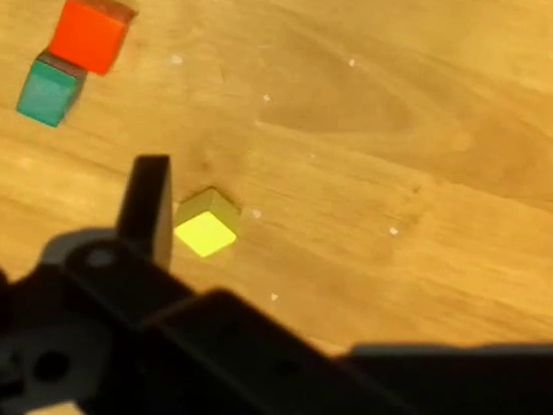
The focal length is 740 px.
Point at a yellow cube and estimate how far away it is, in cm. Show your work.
Position in the image: (207, 217)
Edges: (185, 200), (229, 243)
Apparent size = √((229 − 185)² + (243 − 200)²) = 62 px
True size ≈ 4.1 cm
Distance from the camera = focal length × true size ÷ apparent size = 740 × 4.1 ÷ 62 = 48.9 cm
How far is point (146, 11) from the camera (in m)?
0.46
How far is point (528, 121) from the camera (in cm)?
47.2
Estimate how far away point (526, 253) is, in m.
0.51
